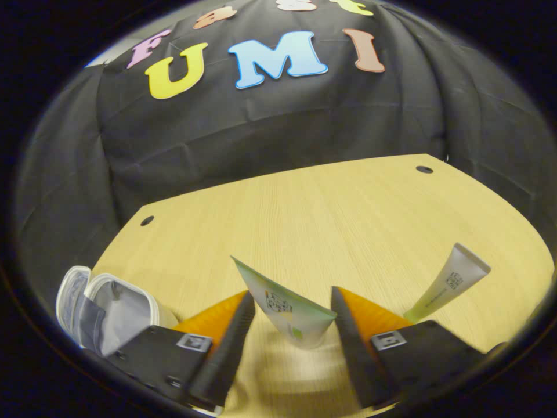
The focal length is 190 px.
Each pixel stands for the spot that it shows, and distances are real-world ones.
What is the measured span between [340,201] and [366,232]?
11.6 cm

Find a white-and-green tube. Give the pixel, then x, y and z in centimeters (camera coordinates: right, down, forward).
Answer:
[287,310], at (0.4, 6.9, 9.4)

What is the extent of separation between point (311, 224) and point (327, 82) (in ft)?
2.314

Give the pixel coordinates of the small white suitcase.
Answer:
(106, 307)

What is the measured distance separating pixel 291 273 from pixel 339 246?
90 millimetres

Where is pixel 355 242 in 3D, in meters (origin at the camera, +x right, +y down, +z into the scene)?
(0.123, 0.060, 0.269)

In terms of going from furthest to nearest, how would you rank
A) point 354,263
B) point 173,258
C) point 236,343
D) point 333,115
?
point 333,115 → point 173,258 → point 354,263 → point 236,343

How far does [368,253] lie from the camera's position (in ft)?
0.796

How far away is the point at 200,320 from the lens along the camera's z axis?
3.48 inches

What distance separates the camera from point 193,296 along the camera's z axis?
0.777 ft

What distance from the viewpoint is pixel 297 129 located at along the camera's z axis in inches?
27.63

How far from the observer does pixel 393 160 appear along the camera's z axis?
519 millimetres

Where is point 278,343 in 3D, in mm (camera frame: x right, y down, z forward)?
(-3, 173, 155)

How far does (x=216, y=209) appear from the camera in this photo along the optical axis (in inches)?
18.16

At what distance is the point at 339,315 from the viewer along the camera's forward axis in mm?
98

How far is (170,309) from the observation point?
0.708ft

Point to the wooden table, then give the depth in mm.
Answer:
(326, 215), 346 mm

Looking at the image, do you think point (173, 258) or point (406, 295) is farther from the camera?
point (173, 258)

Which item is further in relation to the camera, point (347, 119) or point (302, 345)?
point (347, 119)

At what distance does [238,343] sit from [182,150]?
0.924 m
